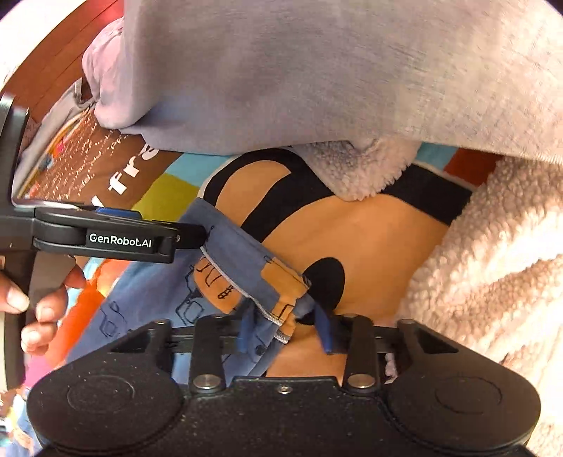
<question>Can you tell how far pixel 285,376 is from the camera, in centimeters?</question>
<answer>13.3 cm</answer>
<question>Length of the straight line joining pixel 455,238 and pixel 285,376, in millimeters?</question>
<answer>112 mm</answer>
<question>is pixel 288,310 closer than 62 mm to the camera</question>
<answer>no</answer>
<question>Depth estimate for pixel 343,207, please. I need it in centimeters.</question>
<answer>16.8 cm</answer>
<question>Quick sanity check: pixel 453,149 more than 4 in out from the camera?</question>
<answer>yes</answer>
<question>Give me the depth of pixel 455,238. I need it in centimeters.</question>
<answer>9.8 cm</answer>
